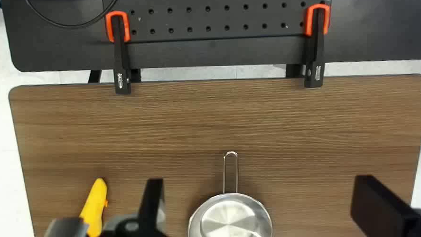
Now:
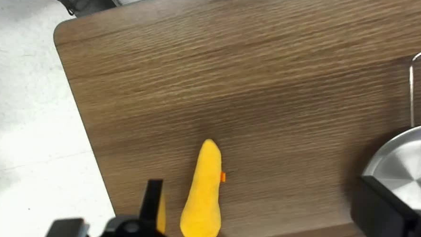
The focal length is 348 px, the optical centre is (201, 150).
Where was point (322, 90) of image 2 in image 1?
[177, 160]
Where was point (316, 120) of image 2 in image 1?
[172, 177]
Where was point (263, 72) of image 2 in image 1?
[142, 142]
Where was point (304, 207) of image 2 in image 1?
hidden
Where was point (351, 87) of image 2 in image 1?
[194, 161]
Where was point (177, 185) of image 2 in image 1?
[76, 203]
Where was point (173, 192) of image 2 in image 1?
[73, 207]
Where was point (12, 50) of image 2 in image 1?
out of view
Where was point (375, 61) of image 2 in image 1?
[210, 149]
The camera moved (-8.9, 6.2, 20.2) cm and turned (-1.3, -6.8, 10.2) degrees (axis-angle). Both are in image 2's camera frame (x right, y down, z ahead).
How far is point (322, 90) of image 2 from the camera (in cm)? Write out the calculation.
Same point in image 1: (177, 160)
Lens distortion: small
Without the rotation = (177, 160) rotated by (1.3, 6.8, -10.2) degrees = (220, 153)
Disparity in x = 220 - 322 = -102 px
Pixels from centre = 220 - 201 = 19 px
Depth = (focal length * move right - pixels from centre * move ahead) / disparity = (348 * (-8.9) - 19 * 20.2) / (-102) = (-3097.2 - 383.8) / (-102) = -3481 / (-102) = 34.1 cm
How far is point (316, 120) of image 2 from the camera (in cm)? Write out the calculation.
Same point in image 1: (172, 177)
Lens distortion: small
Without the rotation = (172, 177) rotated by (1.3, 6.8, -10.2) degrees = (218, 170)
Disparity in x = 218 - 316 = -98 px
Pixels from centre = 218 - 201 = 17 px
Depth = (focal length * move right - pixels from centre * move ahead) / disparity = (348 * (-8.9) - 17 * 20.2) / (-98) = (-3097.2 - 343.4) / (-98) = -3440.6 / (-98) = 35.1 cm
